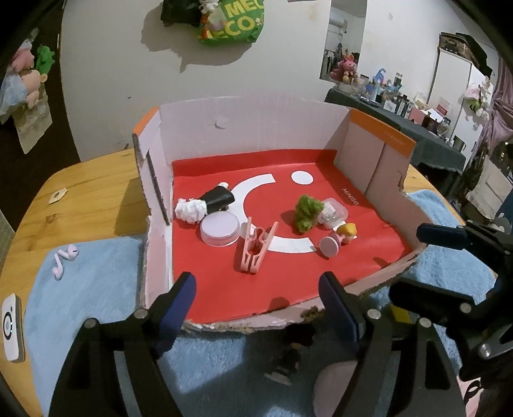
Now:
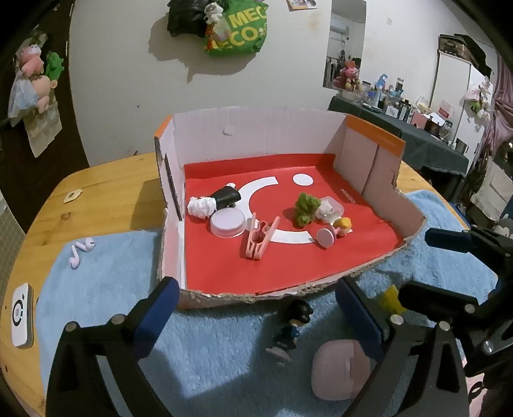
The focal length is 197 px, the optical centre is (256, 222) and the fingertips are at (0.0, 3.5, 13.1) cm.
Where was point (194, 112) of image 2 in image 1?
[182, 102]
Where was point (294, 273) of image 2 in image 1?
[294, 288]
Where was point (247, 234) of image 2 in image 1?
[242, 243]
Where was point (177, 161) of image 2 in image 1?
[164, 157]
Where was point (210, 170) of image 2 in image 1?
[201, 166]
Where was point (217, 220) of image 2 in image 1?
[208, 226]
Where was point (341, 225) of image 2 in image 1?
[345, 232]
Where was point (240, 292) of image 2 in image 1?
[236, 315]
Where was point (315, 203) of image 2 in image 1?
[317, 207]
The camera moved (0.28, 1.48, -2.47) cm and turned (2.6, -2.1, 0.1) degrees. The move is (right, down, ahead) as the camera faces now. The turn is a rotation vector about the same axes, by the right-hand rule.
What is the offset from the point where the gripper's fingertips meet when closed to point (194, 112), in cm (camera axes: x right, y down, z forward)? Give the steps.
Match in image 1: (182, 102)
Lens distortion: too large to triangulate
Estimated depth ≈ 22.4 cm
Right of the camera ≈ -8.4 cm
Down from the camera ≈ -14.7 cm
Offset = (right, down, depth) − fingertips = (-8.4, -14.7, 22.4) − (0.0, 3.5, 13.1) = (-8.4, -18.2, 9.3) cm
Between the fingers? no
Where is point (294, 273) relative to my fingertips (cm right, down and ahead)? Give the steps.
Match in image 1: (294, 288)
Lens distortion: small
Corrected for the turn = (294, 288) rotated by (-2.6, 2.1, -0.1) degrees = (302, 299)
Parallax in y = 299 − 273 = 26 px
Pixels from centre = 299 − 222 = 77 px
Depth = (focal length × move down − pixels from centre × move ahead) / parallax = (197 × 1.48 − 77 × (-2.47)) / 26 = (291.56 − (-190.19)) / 26 = 481.75 / 26 = 18.5 cm
Right of the camera ≈ 3.7 cm
Down from the camera ≈ 4.9 cm
Offset = (right, down, depth) − fingertips = (3.7, 4.9, 18.5) − (0.0, 3.5, 13.1) = (3.7, 1.4, 5.4) cm
Between the fingers? no
